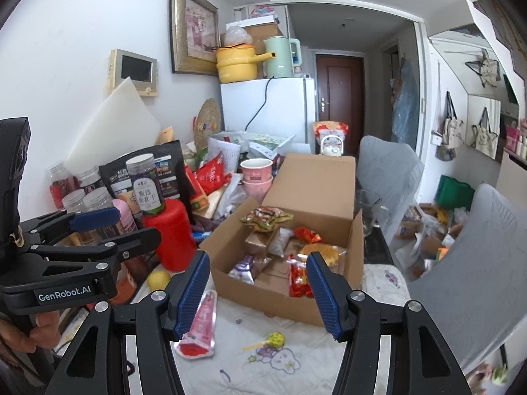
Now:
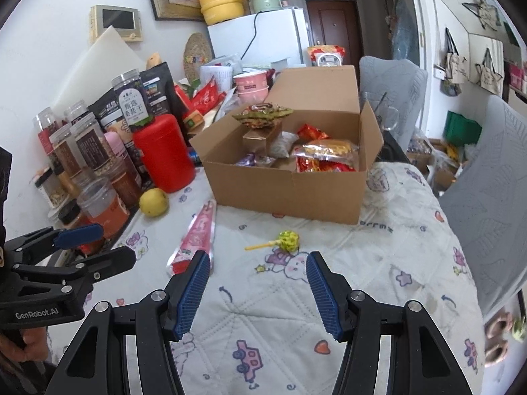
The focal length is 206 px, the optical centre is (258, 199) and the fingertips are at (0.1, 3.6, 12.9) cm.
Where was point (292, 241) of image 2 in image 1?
[279, 341]
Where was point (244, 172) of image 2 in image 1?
[243, 285]
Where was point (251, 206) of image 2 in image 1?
[247, 303]
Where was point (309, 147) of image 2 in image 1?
[303, 256]
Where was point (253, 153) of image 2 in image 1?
[252, 254]
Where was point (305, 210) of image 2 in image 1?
[292, 316]
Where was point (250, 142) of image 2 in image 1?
[251, 245]
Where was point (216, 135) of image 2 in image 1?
[222, 239]
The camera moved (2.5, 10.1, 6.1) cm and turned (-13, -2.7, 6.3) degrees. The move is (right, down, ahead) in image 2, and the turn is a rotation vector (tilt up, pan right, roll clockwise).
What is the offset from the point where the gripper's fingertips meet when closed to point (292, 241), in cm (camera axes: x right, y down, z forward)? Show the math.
Match in image 1: (279, 341)
Lens distortion: too large to triangulate
Estimated depth ≈ 24.7 cm
Right of the camera = (x - centre x) · depth / focal length = (292 - 258) · 24.7 / 206 = 4.1 cm
Down from the camera = (y - centre y) · depth / focal length = (241 - 199) · 24.7 / 206 = 5.0 cm
Offset = (right, down, depth) - fingertips = (4.1, 5.0, 24.7) - (0.1, 3.6, 12.9) = (4.0, 1.4, 11.8) cm
Between the fingers? no
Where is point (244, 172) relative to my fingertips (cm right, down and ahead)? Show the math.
Match in image 1: (243, 285)
Lens distortion: too large to triangulate
Estimated depth ≈ 27.1 cm
Right of the camera = (x - centre x) · depth / focal length = (244 - 258) · 27.1 / 206 = -1.8 cm
Down from the camera = (y - centre y) · depth / focal length = (172 - 199) · 27.1 / 206 = -3.6 cm
Offset = (right, down, depth) - fingertips = (-1.8, -3.6, 27.1) - (0.1, 3.6, 12.9) = (-1.9, -7.2, 14.2) cm
Between the fingers? no
